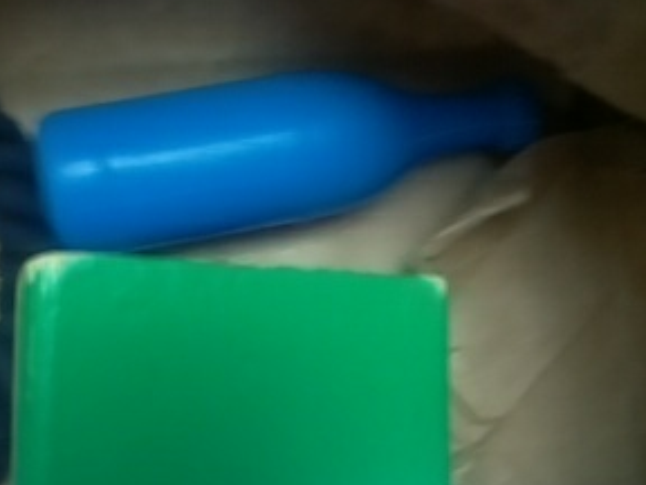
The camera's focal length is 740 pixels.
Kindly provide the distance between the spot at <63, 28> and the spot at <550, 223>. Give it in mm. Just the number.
126
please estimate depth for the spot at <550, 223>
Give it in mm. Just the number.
195
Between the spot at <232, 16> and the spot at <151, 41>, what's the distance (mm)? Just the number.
19
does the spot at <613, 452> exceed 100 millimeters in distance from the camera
yes
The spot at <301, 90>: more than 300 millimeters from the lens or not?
no
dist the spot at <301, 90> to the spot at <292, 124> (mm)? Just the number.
8
